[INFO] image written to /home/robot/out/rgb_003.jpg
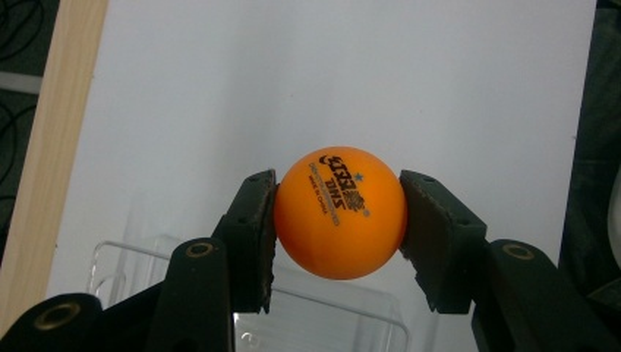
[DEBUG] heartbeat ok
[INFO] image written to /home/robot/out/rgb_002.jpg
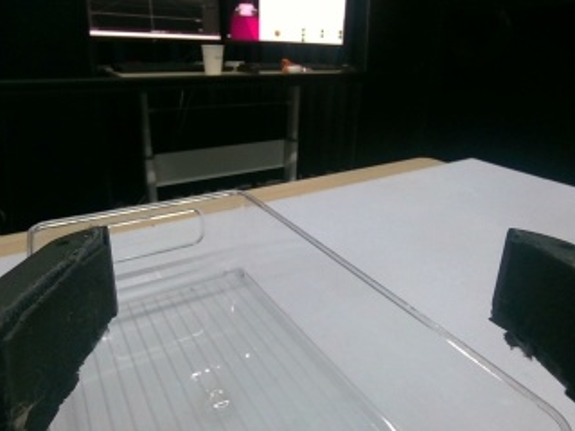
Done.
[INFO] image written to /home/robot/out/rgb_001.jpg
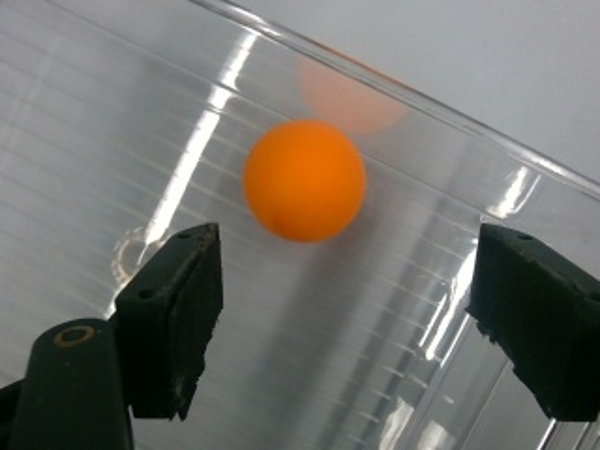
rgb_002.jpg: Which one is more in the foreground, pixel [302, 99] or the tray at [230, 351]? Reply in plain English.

The tray at [230, 351] sits closer.

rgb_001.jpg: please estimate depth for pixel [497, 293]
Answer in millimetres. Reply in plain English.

Roughly 91 millimetres from the viewpoint.

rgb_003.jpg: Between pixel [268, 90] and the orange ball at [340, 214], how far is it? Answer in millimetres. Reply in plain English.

Estimated: 285 millimetres.

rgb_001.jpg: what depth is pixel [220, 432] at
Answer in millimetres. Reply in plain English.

I'd estimate 174 millimetres.

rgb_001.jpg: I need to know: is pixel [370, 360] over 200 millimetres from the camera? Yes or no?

no

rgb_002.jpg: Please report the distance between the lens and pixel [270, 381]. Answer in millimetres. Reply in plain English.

I'd estimate 245 millimetres.

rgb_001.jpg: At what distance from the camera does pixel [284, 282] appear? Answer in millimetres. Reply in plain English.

It's roughly 168 millimetres from the lens.

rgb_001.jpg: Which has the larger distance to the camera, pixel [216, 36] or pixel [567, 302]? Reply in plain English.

I'd go with pixel [216, 36].

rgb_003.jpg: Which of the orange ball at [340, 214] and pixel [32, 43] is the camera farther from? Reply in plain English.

I think pixel [32, 43].

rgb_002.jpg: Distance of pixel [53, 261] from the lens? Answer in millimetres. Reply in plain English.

I'd estimate 66 millimetres.

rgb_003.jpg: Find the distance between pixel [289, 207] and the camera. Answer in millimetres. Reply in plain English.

75 millimetres, roughly.

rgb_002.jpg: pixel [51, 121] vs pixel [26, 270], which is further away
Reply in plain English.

Pixel [51, 121] lies farther out.

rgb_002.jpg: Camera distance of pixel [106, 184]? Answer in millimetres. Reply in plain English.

Depth: 1373 millimetres.

